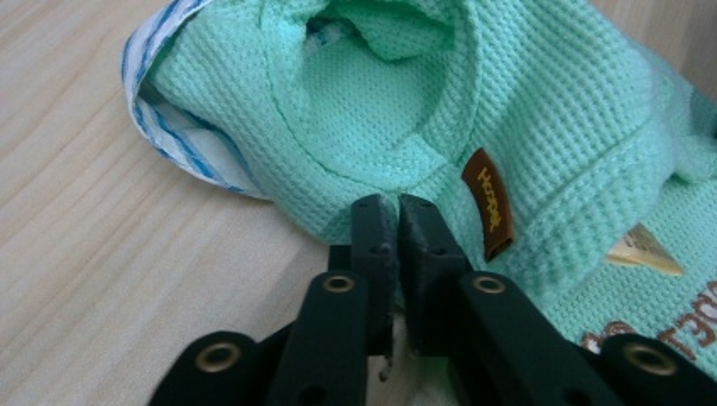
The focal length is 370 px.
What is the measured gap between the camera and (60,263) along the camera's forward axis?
109mm

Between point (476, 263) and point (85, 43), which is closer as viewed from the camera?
point (476, 263)

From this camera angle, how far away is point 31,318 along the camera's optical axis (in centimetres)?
10.3

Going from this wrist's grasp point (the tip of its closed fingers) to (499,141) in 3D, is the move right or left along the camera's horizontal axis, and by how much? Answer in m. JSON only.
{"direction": "right", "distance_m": 0.028}

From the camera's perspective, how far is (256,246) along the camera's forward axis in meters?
0.113

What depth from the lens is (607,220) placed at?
76mm

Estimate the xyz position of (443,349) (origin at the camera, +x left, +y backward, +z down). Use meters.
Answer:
(-0.018, -0.077, 0.031)

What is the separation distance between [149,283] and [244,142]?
5.0 centimetres

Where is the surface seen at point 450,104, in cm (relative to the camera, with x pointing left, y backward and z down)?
(-2.6, -10.3, -2.8)

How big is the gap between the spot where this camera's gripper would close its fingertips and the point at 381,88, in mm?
44

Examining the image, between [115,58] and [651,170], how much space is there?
6.79 inches

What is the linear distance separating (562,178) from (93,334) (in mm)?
134

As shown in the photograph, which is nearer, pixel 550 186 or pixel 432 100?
pixel 550 186

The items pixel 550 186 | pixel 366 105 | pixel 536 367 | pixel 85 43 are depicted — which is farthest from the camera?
pixel 85 43

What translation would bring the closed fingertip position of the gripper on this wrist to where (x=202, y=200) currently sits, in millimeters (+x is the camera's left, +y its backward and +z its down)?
(60, -5, -8)

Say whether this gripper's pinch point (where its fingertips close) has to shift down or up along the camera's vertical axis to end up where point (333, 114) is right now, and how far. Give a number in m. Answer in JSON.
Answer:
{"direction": "up", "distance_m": 0.034}

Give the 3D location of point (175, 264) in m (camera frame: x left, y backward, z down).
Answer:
(0.055, -0.110, 0.019)

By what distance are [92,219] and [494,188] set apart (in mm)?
121

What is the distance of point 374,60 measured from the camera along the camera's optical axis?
121 mm

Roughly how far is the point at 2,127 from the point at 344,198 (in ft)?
0.407

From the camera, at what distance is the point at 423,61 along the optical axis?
0.117 metres

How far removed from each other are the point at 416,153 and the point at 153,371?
9.5cm

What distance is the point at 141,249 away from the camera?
11.1 centimetres

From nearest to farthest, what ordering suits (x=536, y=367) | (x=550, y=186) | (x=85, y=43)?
1. (x=536, y=367)
2. (x=550, y=186)
3. (x=85, y=43)

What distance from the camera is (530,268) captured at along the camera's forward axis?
84 millimetres

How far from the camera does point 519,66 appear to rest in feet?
0.361
